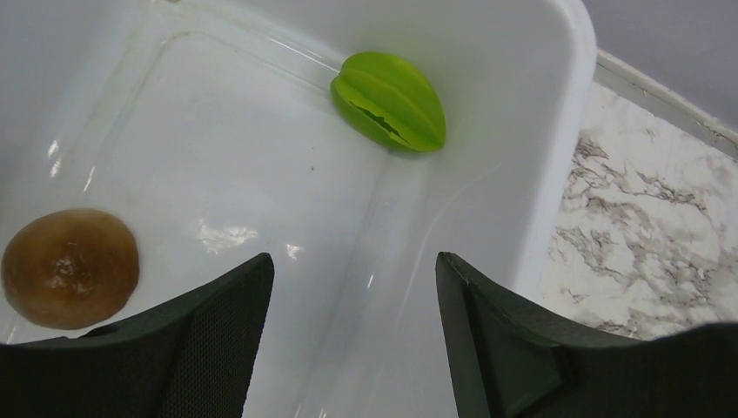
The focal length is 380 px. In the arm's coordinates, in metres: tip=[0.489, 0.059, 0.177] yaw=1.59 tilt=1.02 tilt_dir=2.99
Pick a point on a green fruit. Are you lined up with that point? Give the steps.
Green fruit: pixel (385, 97)
Going straight down, the gripper lands at: (308, 260)
Offset right in the picture ≈ 0.048 m
Offset up in the picture ≈ 0.118 m
Picture right, in the arm's axes = (cos(yaw), sin(yaw)) = (cos(1.59), sin(1.59)) = (-0.019, 1.000)
Picture up, in the arm's axes = (-sin(yaw), cos(yaw)) = (-1.000, -0.019)
Move = offset right × picture right + offset up × picture up = 0.048 × (-0.019, 1.000) + 0.118 × (-1.000, -0.019) = (-0.119, 0.046) m
Goal = tip + move = (0.489, 0.059) + (-0.119, 0.046) = (0.370, 0.105) m
Length of the move = √((-0.119)² + 0.046²) = 0.128 m
Lined up (within 0.02 m)? 0.128 ≥ 0.02, so no
